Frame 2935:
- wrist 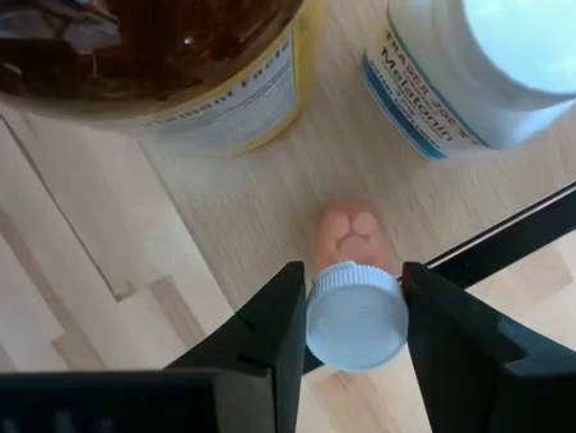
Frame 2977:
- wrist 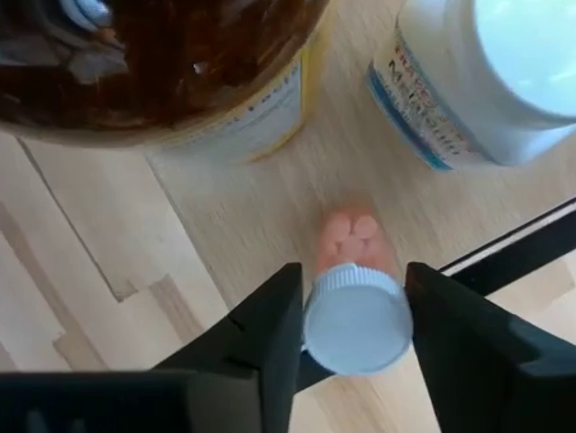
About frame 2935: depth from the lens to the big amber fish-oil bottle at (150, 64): 59 mm.
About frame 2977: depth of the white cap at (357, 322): 98 mm.
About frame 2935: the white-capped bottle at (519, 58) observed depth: 73 mm.
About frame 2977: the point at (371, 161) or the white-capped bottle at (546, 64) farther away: The point at (371, 161).
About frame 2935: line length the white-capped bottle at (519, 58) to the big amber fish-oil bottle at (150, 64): 64 mm.
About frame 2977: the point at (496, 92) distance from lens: 76 mm.
